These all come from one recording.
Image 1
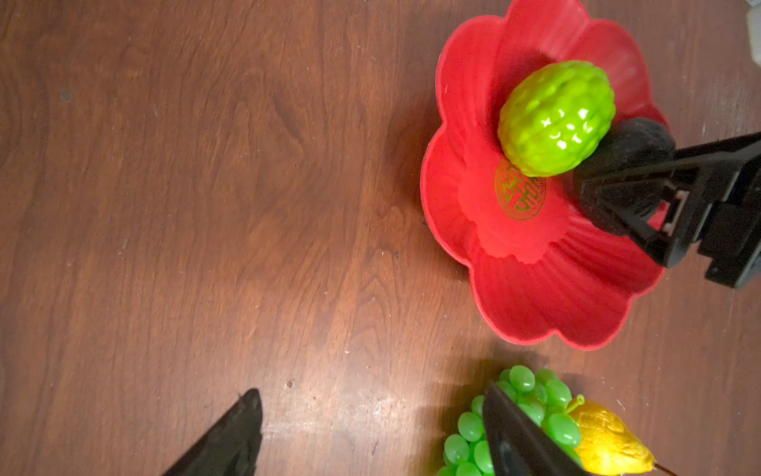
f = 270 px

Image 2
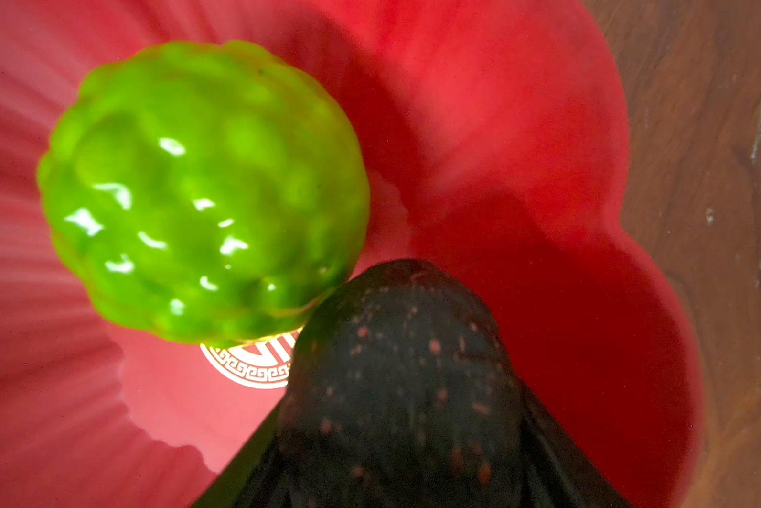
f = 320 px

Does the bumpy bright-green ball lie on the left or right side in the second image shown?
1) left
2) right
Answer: 1) left
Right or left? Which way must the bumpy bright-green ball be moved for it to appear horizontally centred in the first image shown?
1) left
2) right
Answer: 1) left
